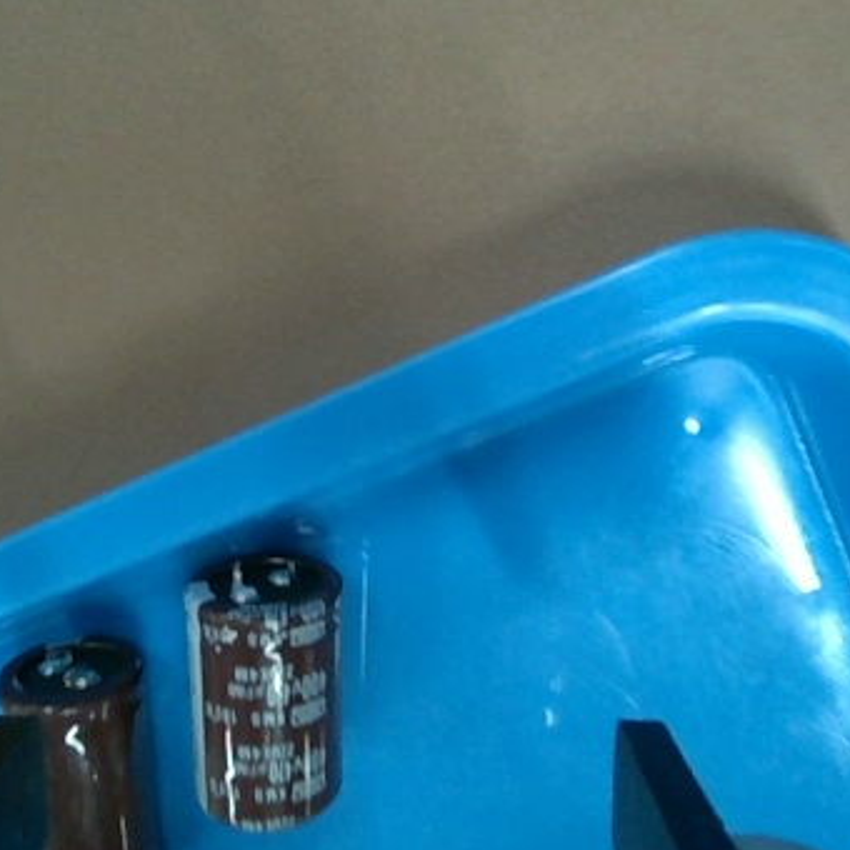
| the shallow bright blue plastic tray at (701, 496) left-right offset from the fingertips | Right: 6.9 cm. |
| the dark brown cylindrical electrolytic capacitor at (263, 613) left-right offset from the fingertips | Left: 1.2 cm. |
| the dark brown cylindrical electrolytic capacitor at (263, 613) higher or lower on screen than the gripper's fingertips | Higher. |
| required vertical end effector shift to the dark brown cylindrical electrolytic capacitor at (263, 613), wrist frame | Up: 2.4 cm. |
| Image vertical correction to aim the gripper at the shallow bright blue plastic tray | Up. |
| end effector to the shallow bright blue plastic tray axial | 2.3 cm. |
